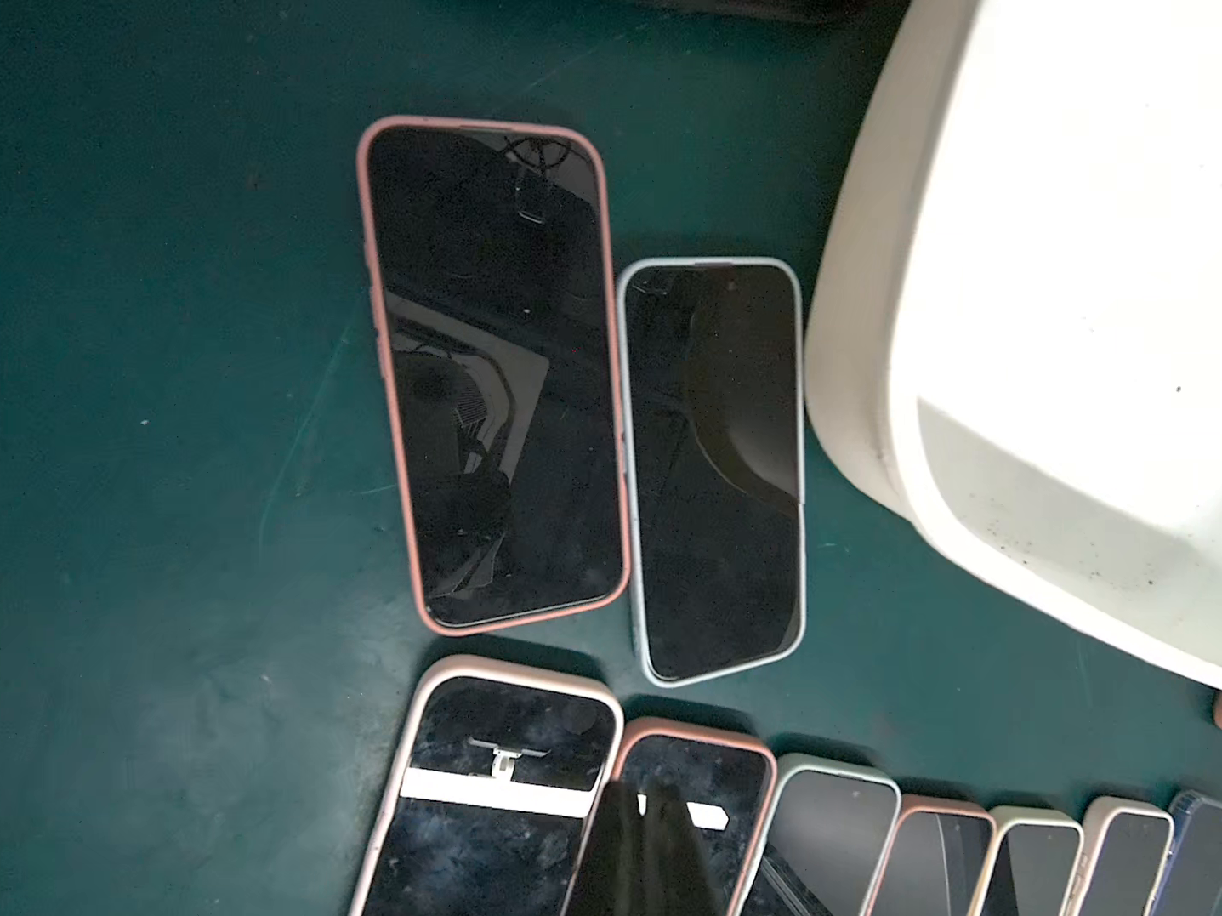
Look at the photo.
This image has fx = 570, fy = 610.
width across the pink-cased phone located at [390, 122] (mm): 76
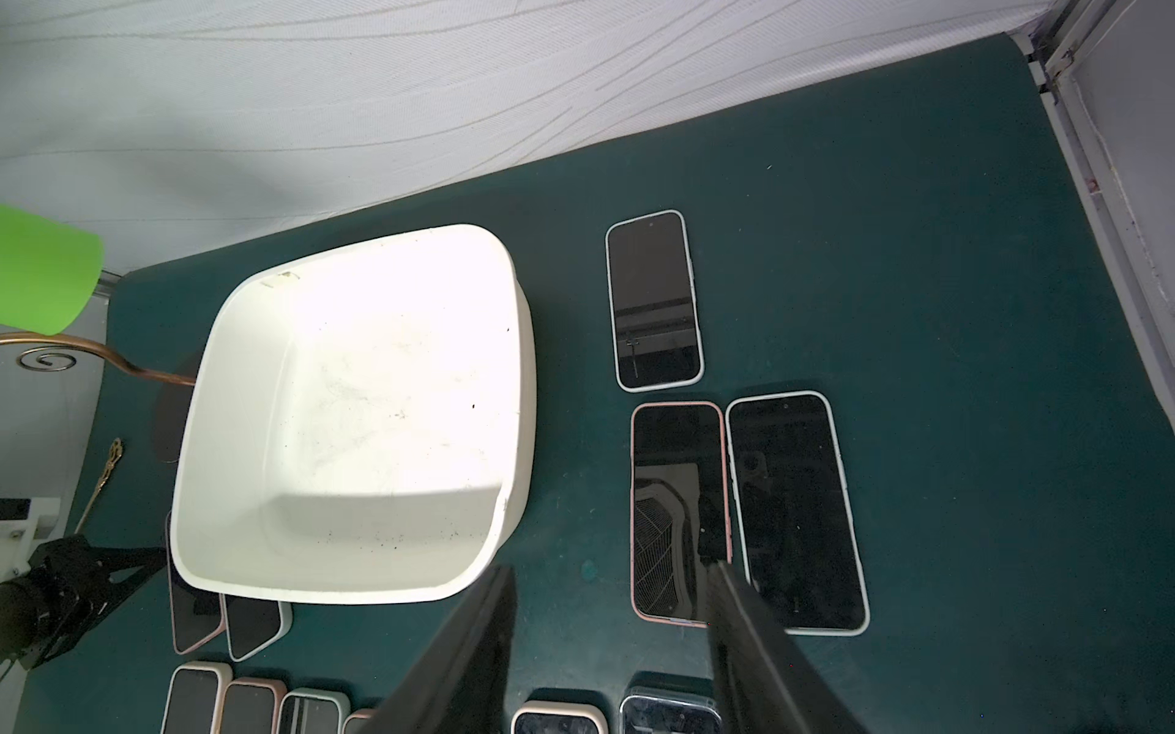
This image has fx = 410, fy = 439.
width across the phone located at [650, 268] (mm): 76
